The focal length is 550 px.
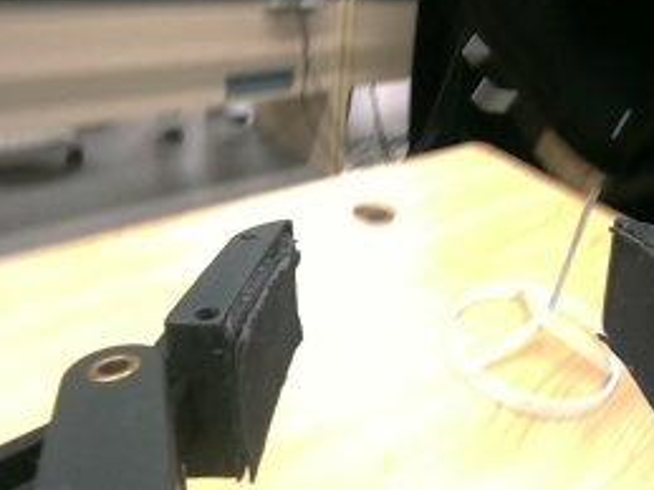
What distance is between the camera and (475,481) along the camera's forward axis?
1.087 ft

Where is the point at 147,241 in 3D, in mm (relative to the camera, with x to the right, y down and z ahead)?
(-167, -4, 543)

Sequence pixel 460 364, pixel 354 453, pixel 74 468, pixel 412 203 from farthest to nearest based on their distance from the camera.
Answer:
pixel 412 203 → pixel 460 364 → pixel 354 453 → pixel 74 468

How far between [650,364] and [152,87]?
5.012ft

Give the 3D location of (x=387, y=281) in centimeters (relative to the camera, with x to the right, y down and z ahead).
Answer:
(5.7, 3.3, 50.0)

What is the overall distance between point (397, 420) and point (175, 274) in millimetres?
239

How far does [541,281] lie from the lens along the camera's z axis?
0.51 meters

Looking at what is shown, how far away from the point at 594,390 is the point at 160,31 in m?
1.35

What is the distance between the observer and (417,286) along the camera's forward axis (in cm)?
49.4

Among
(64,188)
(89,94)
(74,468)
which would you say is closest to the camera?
(74,468)

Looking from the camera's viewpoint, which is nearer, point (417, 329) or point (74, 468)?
point (74, 468)

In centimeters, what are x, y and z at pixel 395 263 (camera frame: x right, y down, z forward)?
(6.6, 1.8, 52.3)

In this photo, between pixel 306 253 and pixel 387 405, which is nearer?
pixel 387 405

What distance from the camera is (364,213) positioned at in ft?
1.97

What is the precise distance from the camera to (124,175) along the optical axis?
1851 millimetres

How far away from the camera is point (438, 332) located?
442 millimetres

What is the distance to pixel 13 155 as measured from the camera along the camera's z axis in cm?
185.1

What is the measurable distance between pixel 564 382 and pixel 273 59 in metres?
1.44

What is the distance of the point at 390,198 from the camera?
633 millimetres

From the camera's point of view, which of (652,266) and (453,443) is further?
(453,443)

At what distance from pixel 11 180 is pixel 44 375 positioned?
5.222ft

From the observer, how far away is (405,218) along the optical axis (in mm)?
594

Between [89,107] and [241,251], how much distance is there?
1.47 meters
